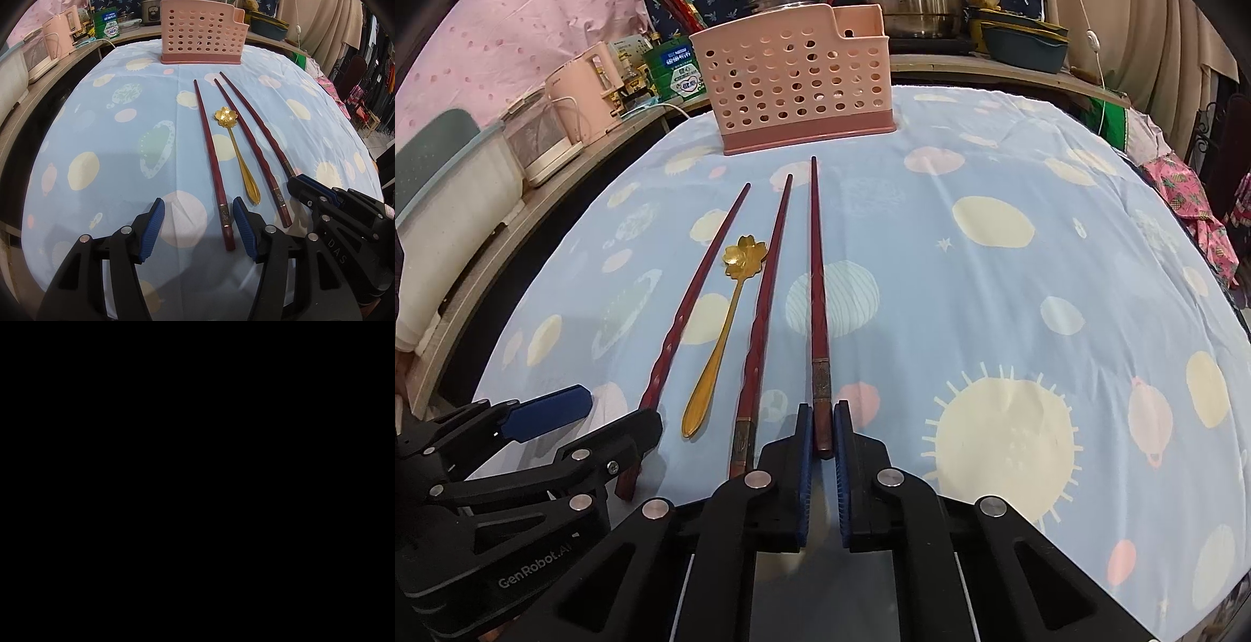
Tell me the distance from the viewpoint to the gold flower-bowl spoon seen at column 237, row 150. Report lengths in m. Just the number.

0.157

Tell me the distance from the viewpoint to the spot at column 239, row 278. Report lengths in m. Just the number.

0.091

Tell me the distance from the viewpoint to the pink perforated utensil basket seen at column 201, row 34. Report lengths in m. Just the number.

0.222

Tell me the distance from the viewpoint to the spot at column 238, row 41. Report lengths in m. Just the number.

0.249

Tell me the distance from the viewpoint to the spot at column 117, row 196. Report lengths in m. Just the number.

0.122

